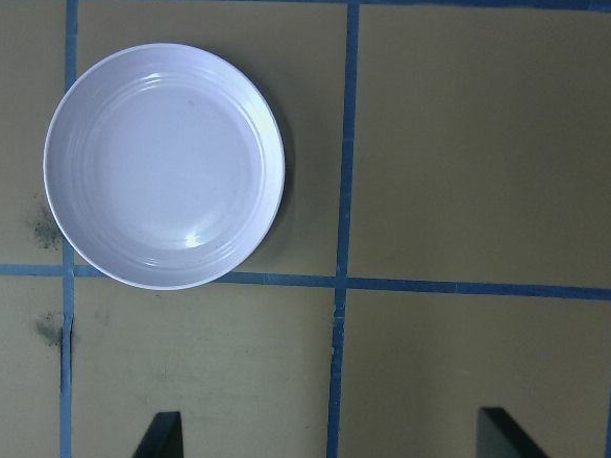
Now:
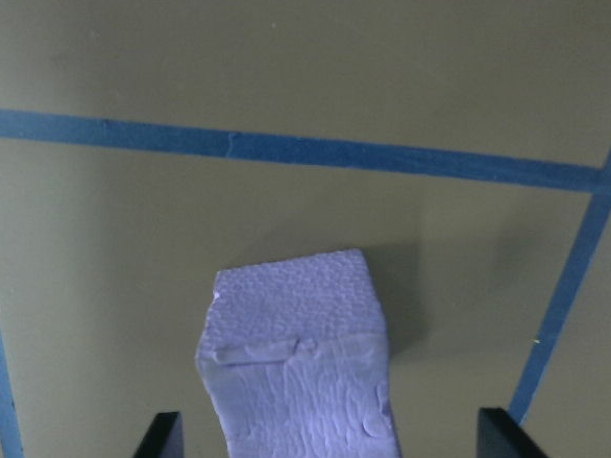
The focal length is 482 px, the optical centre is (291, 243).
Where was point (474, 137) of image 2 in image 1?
[562, 278]
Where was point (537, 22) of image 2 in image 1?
[579, 233]
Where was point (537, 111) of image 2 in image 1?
[587, 266]
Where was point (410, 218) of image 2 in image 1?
[539, 316]
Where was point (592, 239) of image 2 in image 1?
out of view
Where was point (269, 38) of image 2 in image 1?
[473, 244]
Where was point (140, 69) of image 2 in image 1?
[422, 258]
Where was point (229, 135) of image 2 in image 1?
[458, 282]
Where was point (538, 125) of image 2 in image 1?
[589, 272]
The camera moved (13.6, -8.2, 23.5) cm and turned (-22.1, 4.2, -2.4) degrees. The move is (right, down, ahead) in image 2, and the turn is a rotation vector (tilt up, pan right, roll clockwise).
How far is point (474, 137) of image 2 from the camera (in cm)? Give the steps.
Same point in image 1: (562, 278)
Lens distortion: small
Corrected for the turn = (562, 278) rotated by (22.1, -4.2, 2.4) degrees = (530, 100)
Disparity in x = 530 - 474 = 56 px
Pixels from centre = 530 - 291 = 239 px
Depth = (focal length * move right - pixels from centre * move ahead) / disparity = (482 * 13.6 - 239 * 23.5) / 56 = (6555.2 - 5616.5) / 56 = 938.7 / 56 = 16.8 cm
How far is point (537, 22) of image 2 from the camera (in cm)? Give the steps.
Same point in image 1: (579, 233)
Lens distortion: small
Corrected for the turn = (579, 233) rotated by (22.1, -4.2, 2.4) degrees = (558, 53)
Disparity in y = 53 - 22 = 31 px
Pixels from centre = 53 - 243 = -190 px
Depth = (focal length * move down - pixels from centre * move ahead) / disparity = (482 * (-8.2) - (-190) * 23.5) / 31 = (-3952.4 - (-4465)) / 31 = 512.6 / 31 = 16.5 cm
